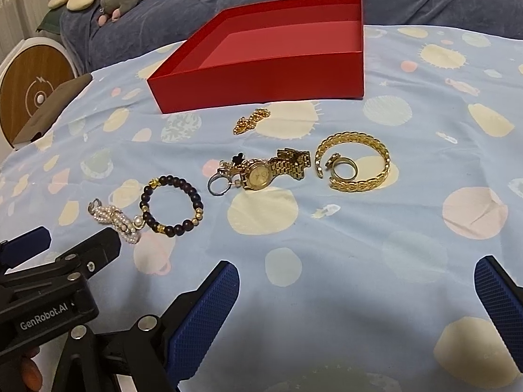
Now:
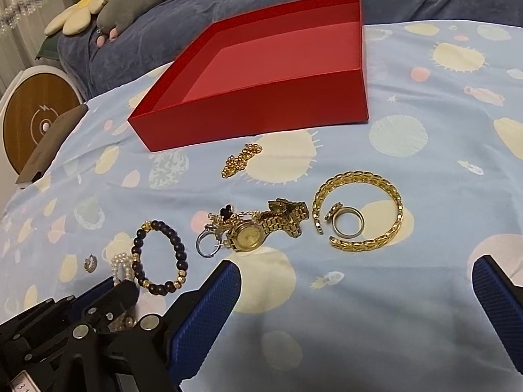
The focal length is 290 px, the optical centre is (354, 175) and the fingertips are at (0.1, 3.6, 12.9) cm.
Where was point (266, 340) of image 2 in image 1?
[270, 256]
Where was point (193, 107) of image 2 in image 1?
[210, 74]
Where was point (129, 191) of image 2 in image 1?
[140, 144]
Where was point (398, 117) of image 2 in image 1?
[388, 97]
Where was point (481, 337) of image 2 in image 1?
[456, 261]
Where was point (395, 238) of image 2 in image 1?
[383, 183]
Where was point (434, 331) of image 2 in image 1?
[416, 254]
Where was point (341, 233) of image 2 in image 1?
[338, 177]
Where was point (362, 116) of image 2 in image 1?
[358, 93]
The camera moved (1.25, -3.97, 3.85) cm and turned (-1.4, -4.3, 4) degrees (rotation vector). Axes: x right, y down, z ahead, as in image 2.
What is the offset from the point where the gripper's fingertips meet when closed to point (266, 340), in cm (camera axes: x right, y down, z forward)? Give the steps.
Match in image 1: (270, 256)
Lens distortion: too large to triangulate
Depth ≈ 13.5 cm
Right of the camera ≈ -4.8 cm
Down from the camera ≈ 9.0 cm
From the fingertips = (right, down, depth) − fingertips = (-4.8, 9.0, 13.5) − (0.1, 3.6, 12.9) = (-4.9, 5.4, 0.6) cm
Is that point where the fingertips would close? no
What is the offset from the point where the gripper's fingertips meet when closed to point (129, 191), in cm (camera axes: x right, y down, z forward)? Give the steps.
Match in image 1: (140, 144)
Lens distortion: too large to triangulate
Depth ≈ 22.4 cm
Right of the camera ≈ -22.3 cm
Down from the camera ≈ 1.5 cm
From the fingertips = (right, down, depth) − fingertips = (-22.3, 1.5, 22.4) − (0.1, 3.6, 12.9) = (-22.4, -2.1, 9.5) cm
Is that point where the fingertips would close? no
